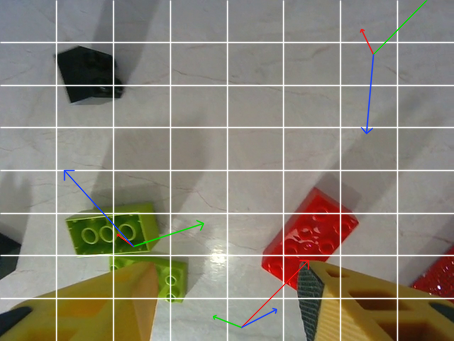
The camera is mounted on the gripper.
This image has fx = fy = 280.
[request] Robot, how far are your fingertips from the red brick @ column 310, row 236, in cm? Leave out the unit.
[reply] 9.8
